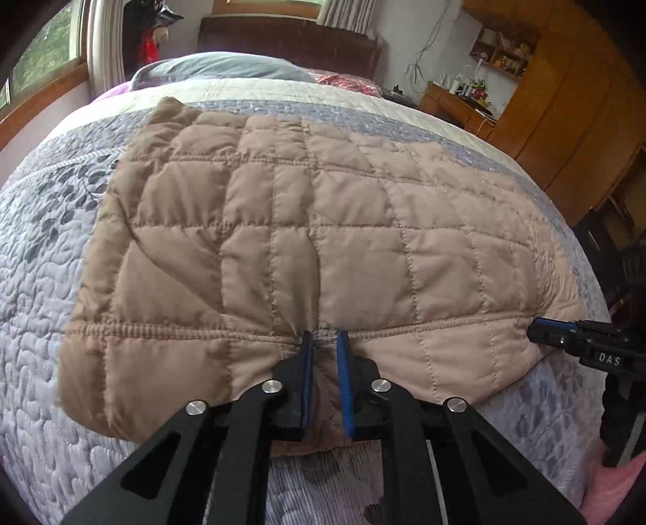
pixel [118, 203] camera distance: 0.103 metres
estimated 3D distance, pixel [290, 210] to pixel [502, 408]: 0.218 metres
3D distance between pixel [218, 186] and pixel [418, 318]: 0.142 metres
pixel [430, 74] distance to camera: 1.957 metres
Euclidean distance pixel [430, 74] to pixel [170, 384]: 3.301 metres
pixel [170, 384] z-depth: 0.084 metres
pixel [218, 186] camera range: 0.133 metres
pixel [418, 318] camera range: 0.133 metres
